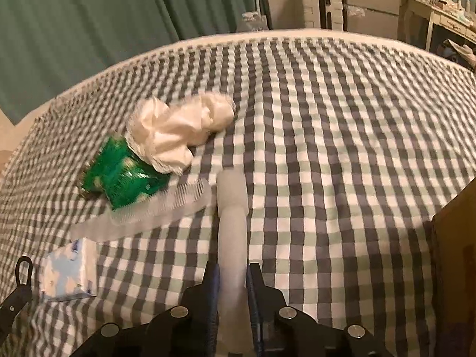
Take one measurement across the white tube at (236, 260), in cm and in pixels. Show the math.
Physical size ~ 1.6 cm
Endpoints: (218, 261), (247, 260)
Size in the image = sqrt((247 - 218)**2 + (261 - 260)**2) = 29 px
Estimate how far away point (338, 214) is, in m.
0.151
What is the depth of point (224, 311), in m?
0.112
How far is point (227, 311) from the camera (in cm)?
11.2
